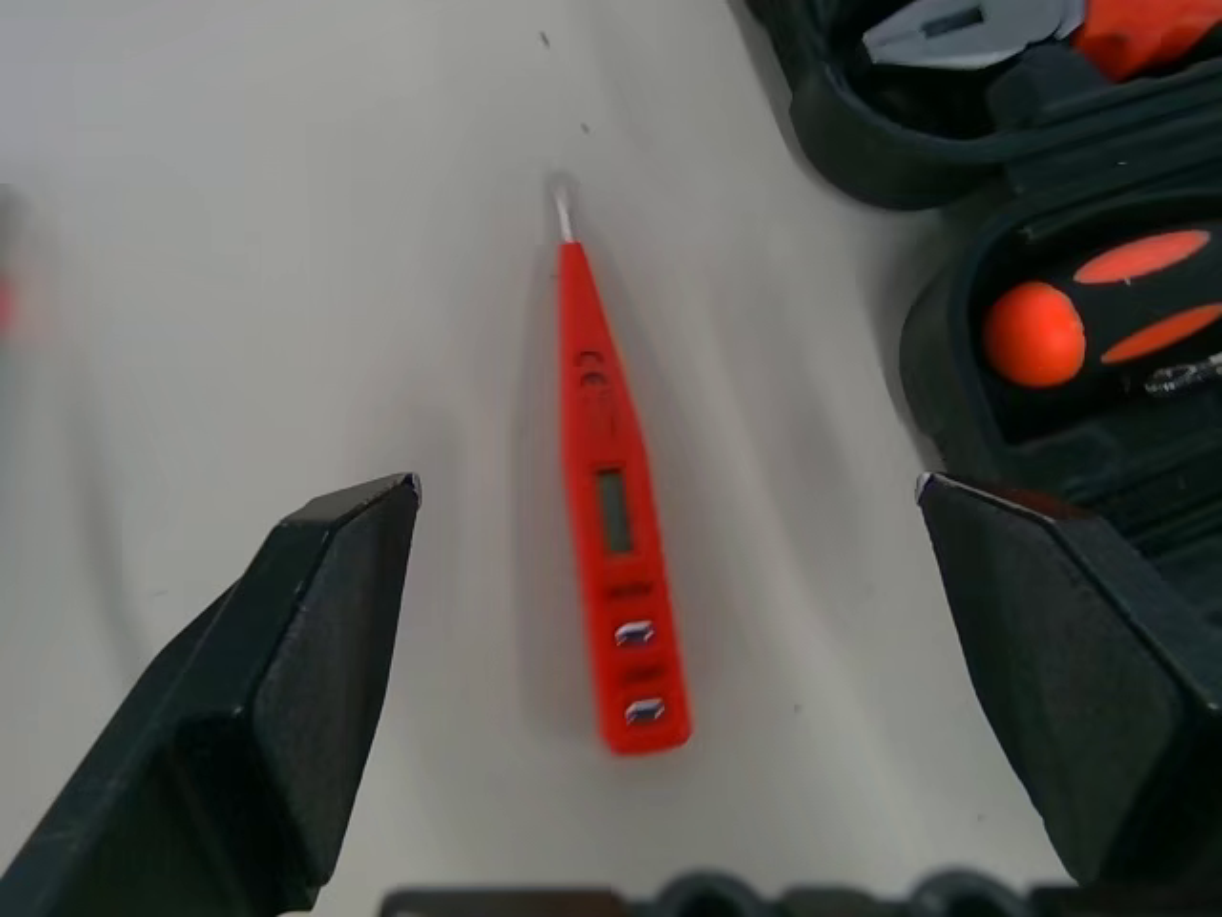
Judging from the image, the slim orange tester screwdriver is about 4.6 inches long.
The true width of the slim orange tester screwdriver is 0.6 inches.
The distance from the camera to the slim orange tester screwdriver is 5.8 inches.
